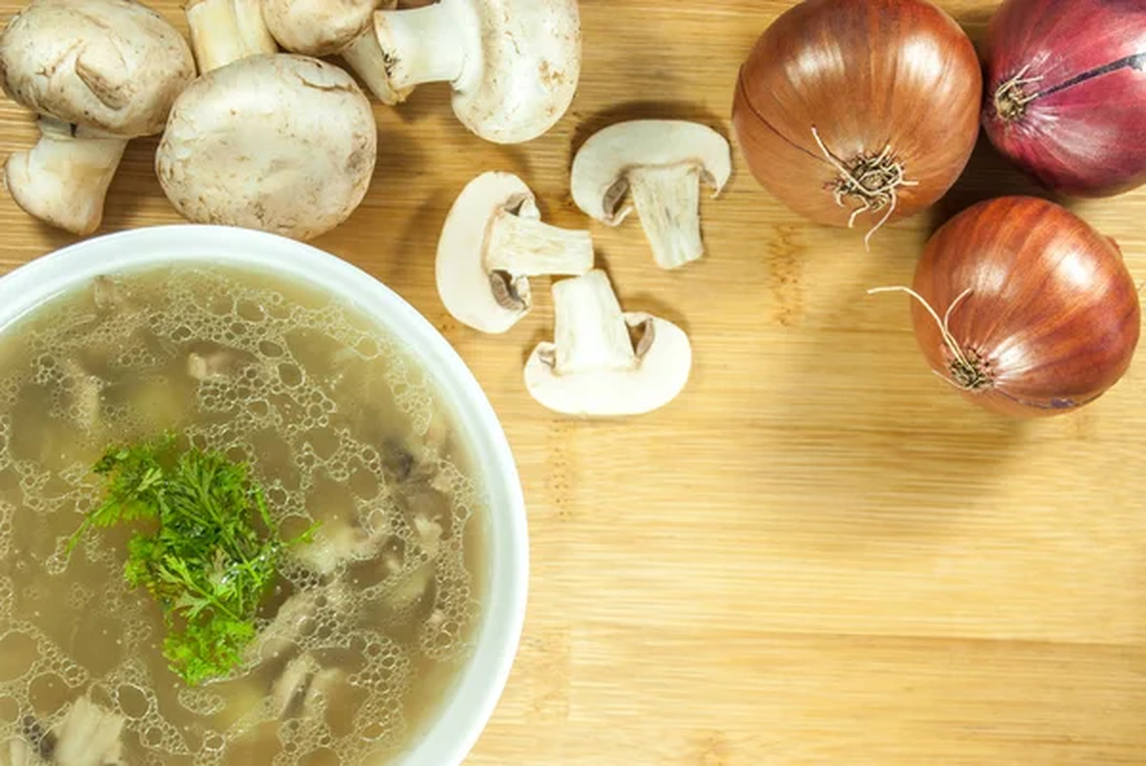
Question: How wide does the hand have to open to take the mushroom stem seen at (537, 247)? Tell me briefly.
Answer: About 1.6cm.

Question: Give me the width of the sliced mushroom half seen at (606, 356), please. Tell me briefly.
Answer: It's about 4.7cm across.

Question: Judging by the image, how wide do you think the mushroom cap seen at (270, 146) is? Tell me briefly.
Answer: It's about 6.2cm across.

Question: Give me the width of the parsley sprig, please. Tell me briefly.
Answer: It's about 6.5cm across.

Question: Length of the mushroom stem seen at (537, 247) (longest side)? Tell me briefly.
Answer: That's around 3.2cm.

